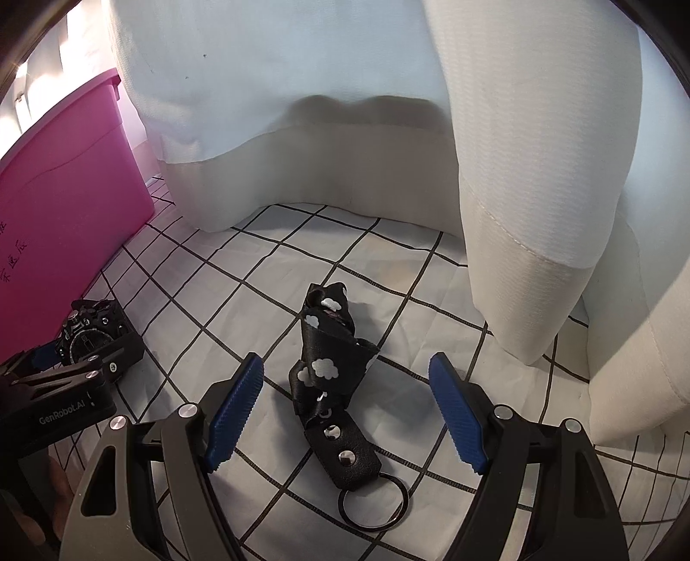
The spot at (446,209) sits 6 inches from the camera.
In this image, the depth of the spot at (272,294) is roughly 6 inches.
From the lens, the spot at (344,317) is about 5 inches away.
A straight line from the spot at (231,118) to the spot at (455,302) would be 7 inches long.
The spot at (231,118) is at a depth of 5 inches.
